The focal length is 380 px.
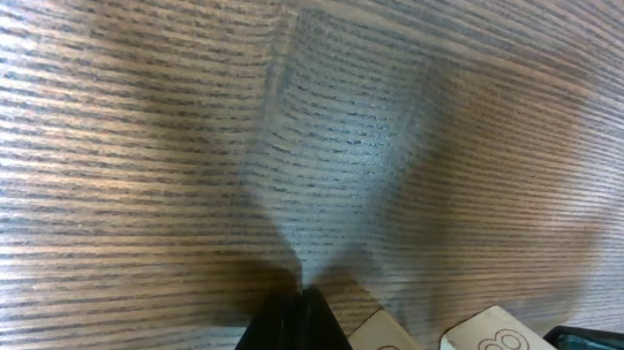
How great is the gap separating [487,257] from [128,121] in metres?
0.124

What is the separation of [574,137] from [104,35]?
14.3 centimetres

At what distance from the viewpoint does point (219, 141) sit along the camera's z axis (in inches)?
2.86

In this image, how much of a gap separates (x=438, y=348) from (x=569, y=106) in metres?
0.097

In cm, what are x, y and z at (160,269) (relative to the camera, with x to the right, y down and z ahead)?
(-3.2, 2.0, 7.7)

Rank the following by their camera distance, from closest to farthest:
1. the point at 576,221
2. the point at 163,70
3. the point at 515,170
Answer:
1. the point at 163,70
2. the point at 515,170
3. the point at 576,221

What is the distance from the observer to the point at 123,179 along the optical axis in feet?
0.219

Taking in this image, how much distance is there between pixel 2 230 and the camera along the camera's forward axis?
0.199 feet

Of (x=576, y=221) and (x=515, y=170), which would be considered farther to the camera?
(x=576, y=221)

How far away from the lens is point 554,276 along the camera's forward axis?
0.166 meters

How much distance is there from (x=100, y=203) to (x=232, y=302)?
39 mm

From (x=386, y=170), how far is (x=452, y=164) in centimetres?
2.3

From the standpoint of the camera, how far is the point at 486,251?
0.434 ft

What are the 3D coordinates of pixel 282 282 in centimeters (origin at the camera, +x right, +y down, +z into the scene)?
(-0.8, 2.7, 9.4)

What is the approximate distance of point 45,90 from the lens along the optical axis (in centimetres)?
5.6

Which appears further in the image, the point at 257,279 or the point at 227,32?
the point at 257,279

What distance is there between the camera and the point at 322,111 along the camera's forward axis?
0.265ft

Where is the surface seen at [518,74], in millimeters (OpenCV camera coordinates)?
(57, -28, 105)

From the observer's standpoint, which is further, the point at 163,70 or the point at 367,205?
the point at 367,205

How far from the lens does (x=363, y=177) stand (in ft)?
0.307

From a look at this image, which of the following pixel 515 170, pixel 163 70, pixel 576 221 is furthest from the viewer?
pixel 576 221

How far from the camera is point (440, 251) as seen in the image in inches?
4.72
